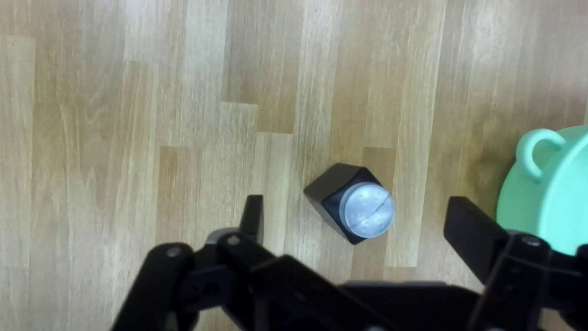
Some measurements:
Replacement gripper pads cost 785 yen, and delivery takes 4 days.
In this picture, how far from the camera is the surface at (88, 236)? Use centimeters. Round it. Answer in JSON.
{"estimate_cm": 23}
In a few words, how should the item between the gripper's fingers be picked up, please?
Grip its sides gently.
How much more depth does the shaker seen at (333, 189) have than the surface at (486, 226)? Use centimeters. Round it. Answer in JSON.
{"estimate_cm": 8}
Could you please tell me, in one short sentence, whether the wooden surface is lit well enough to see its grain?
Yes, the lighting is bright enough to show the wood grain clearly.
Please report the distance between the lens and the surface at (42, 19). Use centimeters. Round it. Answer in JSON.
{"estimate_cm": 22}
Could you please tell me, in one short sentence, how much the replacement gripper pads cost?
The replacement gripper pads cost 785 yen.
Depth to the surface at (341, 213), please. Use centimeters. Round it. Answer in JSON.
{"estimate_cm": 19}
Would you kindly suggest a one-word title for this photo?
Grasping
